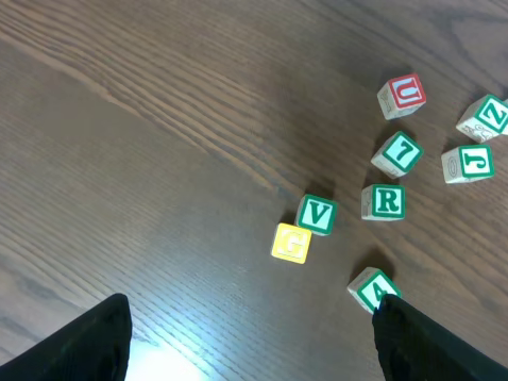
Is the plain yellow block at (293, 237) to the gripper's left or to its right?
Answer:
Right, as far as I can tell.
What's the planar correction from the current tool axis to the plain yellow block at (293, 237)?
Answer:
Move the gripper 1.5 inches right and 3.9 inches down.
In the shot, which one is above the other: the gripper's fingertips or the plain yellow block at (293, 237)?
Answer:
In the shot, the plain yellow block at (293, 237) is above the gripper's fingertips.
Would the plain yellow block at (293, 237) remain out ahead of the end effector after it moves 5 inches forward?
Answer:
yes
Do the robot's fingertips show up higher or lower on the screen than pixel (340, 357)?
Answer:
In the photo, the robot's fingertips appear higher than pixel (340, 357).
